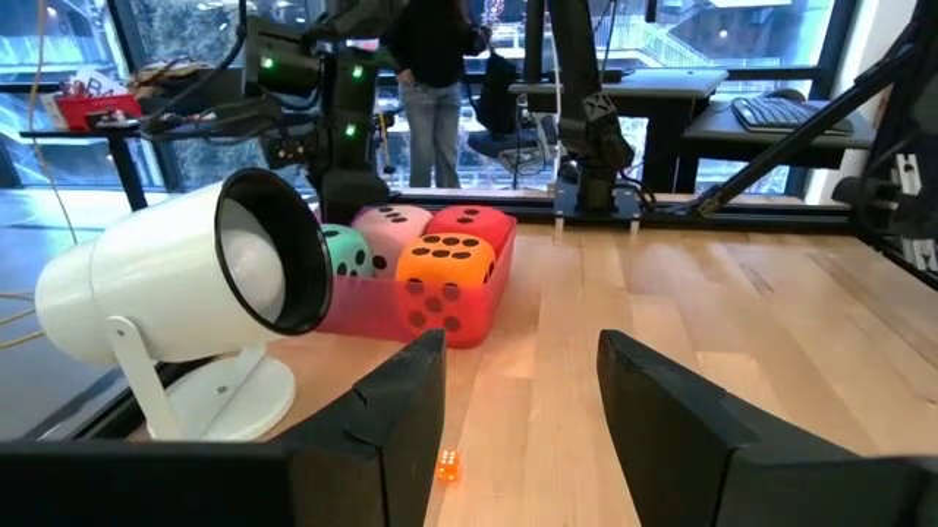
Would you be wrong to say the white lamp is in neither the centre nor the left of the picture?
yes
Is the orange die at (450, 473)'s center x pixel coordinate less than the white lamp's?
no
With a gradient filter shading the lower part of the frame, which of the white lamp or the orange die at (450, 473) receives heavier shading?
the orange die
